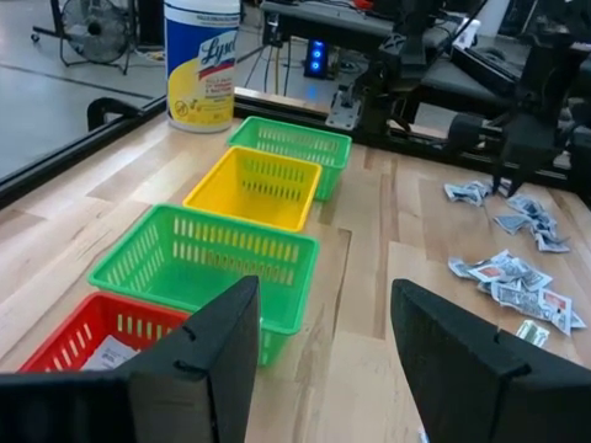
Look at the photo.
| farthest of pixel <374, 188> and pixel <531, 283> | Pixel <374, 188> |
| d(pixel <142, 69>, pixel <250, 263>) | 157.6 inches |
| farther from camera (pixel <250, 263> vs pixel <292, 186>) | Pixel <292, 186> |
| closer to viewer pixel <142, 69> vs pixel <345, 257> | Pixel <345, 257> |
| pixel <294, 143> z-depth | 23.2 inches |
